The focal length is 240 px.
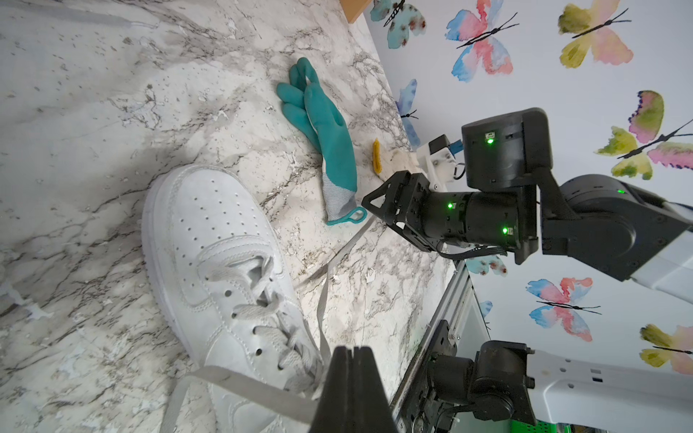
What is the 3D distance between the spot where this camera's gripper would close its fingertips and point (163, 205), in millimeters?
146

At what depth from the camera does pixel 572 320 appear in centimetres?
54.4

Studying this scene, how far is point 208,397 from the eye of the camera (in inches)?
7.58

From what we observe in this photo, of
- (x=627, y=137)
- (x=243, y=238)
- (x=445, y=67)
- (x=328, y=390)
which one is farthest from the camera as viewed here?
(x=445, y=67)

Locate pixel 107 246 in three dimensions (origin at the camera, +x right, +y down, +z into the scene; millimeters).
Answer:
(-169, 17, 169)

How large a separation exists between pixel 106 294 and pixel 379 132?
0.430 metres

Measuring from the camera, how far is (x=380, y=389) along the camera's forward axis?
0.071 m

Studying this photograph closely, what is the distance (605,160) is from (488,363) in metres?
0.400

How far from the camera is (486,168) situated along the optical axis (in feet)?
0.644

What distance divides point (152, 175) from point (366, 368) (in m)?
0.216

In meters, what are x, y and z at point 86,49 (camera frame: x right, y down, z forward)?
(-0.197, -0.120, 0.182)

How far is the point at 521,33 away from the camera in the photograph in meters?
0.441

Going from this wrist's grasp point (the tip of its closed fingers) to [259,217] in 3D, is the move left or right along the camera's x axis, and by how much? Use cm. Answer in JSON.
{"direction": "left", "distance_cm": 7.4}

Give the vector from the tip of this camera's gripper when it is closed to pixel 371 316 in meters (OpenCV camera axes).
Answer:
(0.031, 0.077, 0.252)

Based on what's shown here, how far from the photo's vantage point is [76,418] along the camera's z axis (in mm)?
145

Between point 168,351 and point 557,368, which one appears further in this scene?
point 557,368

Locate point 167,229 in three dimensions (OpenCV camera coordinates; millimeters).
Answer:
(-115, 5, 153)

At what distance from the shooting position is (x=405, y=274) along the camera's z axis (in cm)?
43.5

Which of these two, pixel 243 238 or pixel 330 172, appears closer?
pixel 243 238

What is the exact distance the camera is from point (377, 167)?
41.7 centimetres

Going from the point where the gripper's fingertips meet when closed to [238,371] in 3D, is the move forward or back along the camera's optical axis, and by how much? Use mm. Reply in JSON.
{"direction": "forward", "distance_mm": 42}

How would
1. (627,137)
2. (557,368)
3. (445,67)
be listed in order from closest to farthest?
1. (557,368)
2. (627,137)
3. (445,67)

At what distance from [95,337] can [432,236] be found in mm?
283

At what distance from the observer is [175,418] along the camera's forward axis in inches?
6.94

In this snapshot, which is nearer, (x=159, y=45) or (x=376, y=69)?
(x=159, y=45)

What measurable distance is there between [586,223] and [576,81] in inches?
15.91
